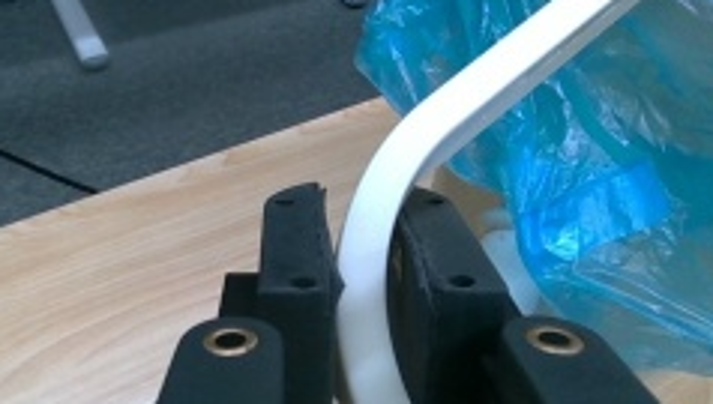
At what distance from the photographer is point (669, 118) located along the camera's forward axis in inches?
7.86

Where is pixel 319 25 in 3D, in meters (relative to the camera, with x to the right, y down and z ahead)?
(-0.104, -0.474, 1.745)

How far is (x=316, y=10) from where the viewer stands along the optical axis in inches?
70.35

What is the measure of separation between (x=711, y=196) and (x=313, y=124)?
397mm

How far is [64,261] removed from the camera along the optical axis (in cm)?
43.7

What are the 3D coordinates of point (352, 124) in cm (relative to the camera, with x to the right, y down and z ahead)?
(-0.6, -6.8, 57.1)

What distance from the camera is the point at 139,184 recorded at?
49.3cm

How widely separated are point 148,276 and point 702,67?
1.175ft

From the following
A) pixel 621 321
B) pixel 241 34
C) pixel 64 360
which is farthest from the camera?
pixel 241 34

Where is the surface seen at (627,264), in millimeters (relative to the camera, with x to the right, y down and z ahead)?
(80, 19, 203)

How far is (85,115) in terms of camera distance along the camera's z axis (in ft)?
4.591

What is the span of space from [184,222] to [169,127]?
0.998 metres

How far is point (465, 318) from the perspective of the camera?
7.8 cm

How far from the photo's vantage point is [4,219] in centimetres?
118.7

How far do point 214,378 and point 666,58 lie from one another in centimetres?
17.3

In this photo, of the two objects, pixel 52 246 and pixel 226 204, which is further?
pixel 226 204

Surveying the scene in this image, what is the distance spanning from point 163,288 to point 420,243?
0.378 metres

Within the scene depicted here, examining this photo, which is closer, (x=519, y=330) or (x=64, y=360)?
(x=519, y=330)

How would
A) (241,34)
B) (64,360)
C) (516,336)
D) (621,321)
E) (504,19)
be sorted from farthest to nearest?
(241,34) > (64,360) > (504,19) > (621,321) > (516,336)

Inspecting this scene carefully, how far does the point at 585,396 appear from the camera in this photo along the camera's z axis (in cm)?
6.4

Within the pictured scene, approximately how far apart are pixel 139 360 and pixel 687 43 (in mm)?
342

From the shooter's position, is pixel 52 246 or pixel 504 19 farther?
pixel 52 246

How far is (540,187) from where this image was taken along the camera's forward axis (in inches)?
8.24
